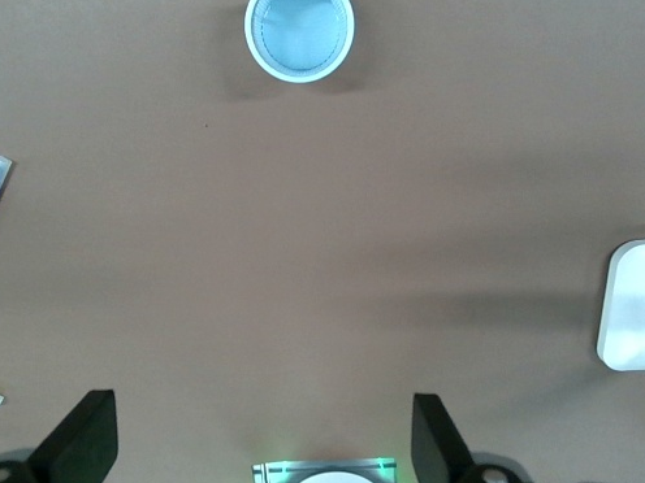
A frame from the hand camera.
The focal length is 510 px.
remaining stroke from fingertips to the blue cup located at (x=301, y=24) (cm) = 36.2
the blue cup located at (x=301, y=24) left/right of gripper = right
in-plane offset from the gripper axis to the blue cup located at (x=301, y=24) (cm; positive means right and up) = 1.2, 21.7
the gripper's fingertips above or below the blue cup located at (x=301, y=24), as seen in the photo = below
